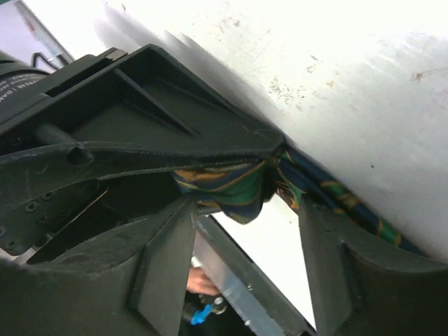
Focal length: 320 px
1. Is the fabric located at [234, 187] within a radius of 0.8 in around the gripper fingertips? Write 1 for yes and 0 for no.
1
